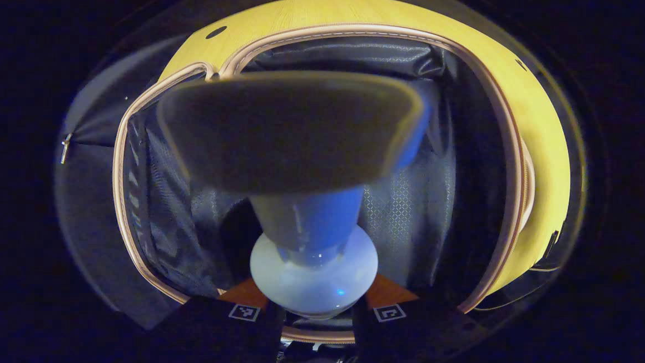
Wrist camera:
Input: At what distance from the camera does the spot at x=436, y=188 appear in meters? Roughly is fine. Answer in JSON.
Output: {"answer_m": 0.14}
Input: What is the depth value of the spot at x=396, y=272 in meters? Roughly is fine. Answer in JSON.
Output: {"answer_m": 0.15}
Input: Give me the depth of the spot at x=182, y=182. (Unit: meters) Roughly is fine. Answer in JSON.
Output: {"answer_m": 0.15}
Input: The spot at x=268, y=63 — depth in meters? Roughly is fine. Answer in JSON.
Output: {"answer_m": 0.13}
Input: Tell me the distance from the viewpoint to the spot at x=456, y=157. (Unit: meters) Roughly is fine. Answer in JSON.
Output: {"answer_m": 0.14}
